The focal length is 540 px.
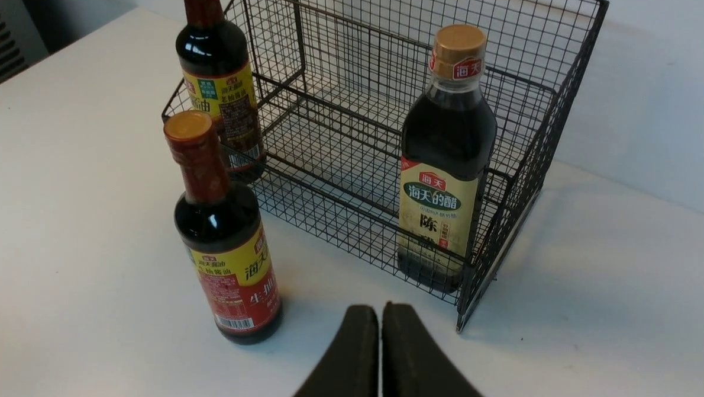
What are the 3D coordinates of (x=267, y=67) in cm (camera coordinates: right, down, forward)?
(-13.1, -20.3, 84.2)

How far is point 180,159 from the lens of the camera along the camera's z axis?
378 mm

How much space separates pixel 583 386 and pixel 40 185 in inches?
26.33

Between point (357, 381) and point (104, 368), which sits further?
point (104, 368)

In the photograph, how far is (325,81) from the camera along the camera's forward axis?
2.714 ft

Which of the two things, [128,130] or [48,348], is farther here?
[128,130]

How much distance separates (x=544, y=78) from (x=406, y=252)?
0.920ft

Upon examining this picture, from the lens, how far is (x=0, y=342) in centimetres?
54.1

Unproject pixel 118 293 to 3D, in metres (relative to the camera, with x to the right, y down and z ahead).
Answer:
(-0.248, 0.101, 0.577)

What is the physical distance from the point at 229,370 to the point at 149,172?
1.030 ft

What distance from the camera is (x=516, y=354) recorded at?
1.692 feet

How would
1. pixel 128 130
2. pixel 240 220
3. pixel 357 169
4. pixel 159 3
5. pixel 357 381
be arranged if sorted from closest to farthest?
pixel 357 381 → pixel 240 220 → pixel 357 169 → pixel 128 130 → pixel 159 3

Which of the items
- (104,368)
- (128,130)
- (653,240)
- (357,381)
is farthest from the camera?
(128,130)

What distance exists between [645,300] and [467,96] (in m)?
0.340

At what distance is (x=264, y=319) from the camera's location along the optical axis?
1.653 feet

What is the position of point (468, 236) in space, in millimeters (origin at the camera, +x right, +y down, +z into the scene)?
(100, 32, 457)

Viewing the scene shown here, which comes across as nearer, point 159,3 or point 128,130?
point 128,130

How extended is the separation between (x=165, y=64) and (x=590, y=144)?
65.4 cm

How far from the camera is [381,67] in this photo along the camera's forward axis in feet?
2.482

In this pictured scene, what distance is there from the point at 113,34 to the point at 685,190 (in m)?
0.914

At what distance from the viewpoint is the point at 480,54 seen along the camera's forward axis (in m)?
0.349

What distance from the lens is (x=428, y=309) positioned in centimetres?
55.2

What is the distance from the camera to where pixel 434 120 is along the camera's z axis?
38.7 centimetres
